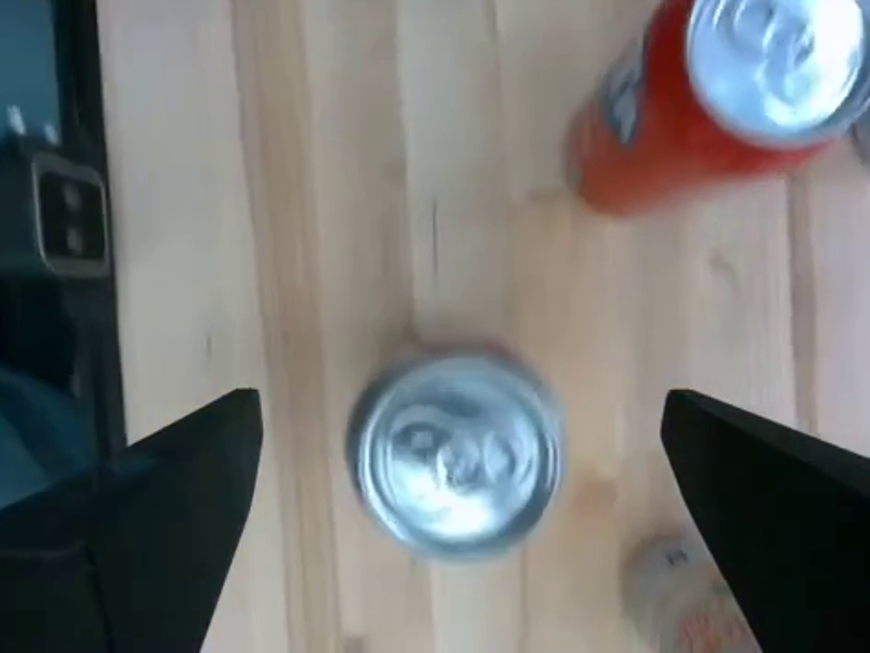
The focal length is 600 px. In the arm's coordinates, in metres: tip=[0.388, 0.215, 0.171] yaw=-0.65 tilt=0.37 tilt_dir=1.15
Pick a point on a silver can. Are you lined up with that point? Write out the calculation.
Silver can: at (454, 450)
Going straight down, the gripper lands at: (480, 388)
Offset right in the picture ≈ -0.007 m
Offset up in the picture ≈ -0.017 m
Picture right, in the arm's axes = (cos(yaw), sin(yaw)) = (cos(-0.65), sin(-0.65)) = (0.796, -0.605)
Picture up, in the arm's axes = (-sin(yaw), cos(yaw)) = (0.605, 0.796)
Move = offset right × picture right + offset up × picture up = -0.007 × (0.796, -0.605) + (-0.017) × (0.605, 0.796) = (-0.016, -0.009) m
Goal = tip + move = (0.388, 0.215) + (-0.016, -0.009) = (0.372, 0.206) m
Distance to move = √((-0.016)² + (-0.009)²) = 0.018 m
Lined up (within 0.02 m)? 0.018 < 0.02, so yes
